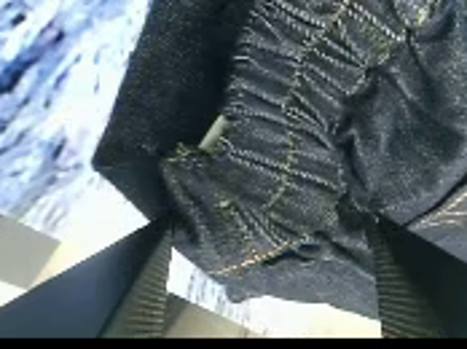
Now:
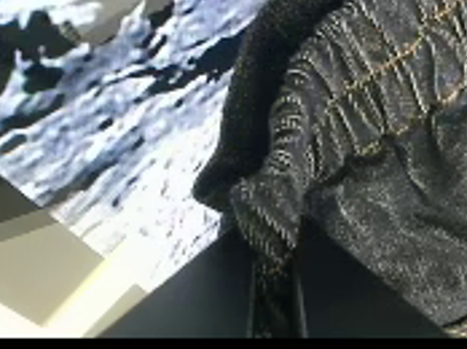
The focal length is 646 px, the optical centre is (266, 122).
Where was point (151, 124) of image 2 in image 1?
[65, 17]
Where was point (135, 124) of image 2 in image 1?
[46, 19]
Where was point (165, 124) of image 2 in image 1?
[80, 16]
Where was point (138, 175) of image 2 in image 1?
[62, 75]
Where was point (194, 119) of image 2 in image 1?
[112, 8]
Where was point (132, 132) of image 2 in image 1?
[45, 28]
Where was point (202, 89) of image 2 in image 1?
out of view
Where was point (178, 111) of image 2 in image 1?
[92, 0]
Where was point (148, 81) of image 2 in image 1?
out of view
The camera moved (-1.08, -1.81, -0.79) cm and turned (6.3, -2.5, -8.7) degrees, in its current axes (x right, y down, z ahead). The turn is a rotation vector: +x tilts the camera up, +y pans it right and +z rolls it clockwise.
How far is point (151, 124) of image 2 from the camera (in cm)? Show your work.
Same point in image 1: (65, 17)
Lens distortion: small
Corrected for the turn = (65, 17) rotated by (-6.3, 2.5, 8.7) degrees = (110, 63)
Disparity in y = 63 - 124 = -61 px
Pixels from centre = 63 - 122 = -59 px
Depth = (focal length · move down - pixels from centre · move ahead) / disparity = (646 · (-1.81) - (-59) · (-0.79)) / (-61) = (-1169.26 - 46.61) / (-61) = -1215.87 / (-61) = 19.9 cm
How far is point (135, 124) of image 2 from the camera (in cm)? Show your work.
Same point in image 1: (46, 19)
Lens distortion: small
Corrected for the turn = (46, 19) rotated by (-6.3, 2.5, 8.7) degrees = (92, 62)
Disparity in y = 62 - 124 = -62 px
Pixels from centre = 62 - 122 = -60 px
Depth = (focal length · move down - pixels from centre · move ahead) / disparity = (646 · (-1.81) - (-60) · (-0.79)) / (-62) = (-1169.26 - 47.4) / (-62) = -1216.66 / (-62) = 19.6 cm
